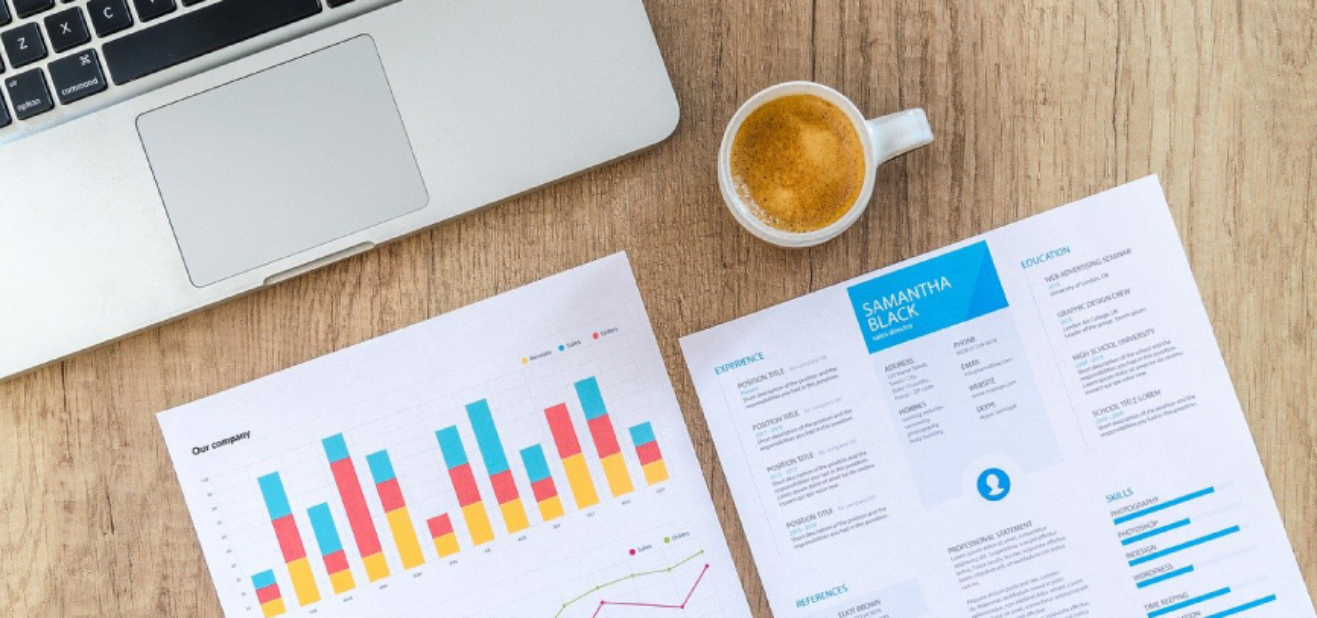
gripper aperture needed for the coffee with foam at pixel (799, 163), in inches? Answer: 2.2 inches.
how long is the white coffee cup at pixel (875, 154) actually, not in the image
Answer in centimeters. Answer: 8.6 centimeters.
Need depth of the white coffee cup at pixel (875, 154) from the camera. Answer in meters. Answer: 0.543 meters.
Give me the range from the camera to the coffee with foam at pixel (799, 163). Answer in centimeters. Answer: 55.5 centimeters.
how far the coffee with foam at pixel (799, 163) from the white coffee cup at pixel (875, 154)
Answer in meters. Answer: 0.031 meters.
